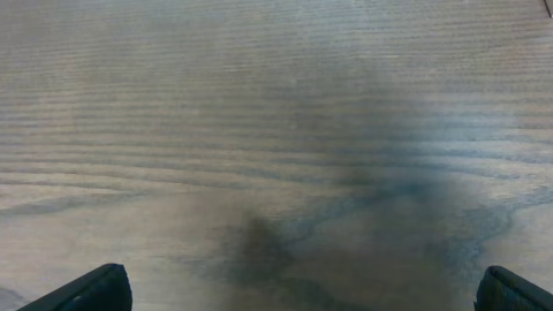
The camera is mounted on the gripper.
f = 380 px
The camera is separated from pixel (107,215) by 20.7 centimeters.
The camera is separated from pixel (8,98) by 26.1 centimeters.
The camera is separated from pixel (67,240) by 20.7 centimeters.
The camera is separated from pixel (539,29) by 19.6 centimeters.
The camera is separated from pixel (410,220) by 17.1 centimeters.
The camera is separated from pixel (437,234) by 16.6 centimeters.
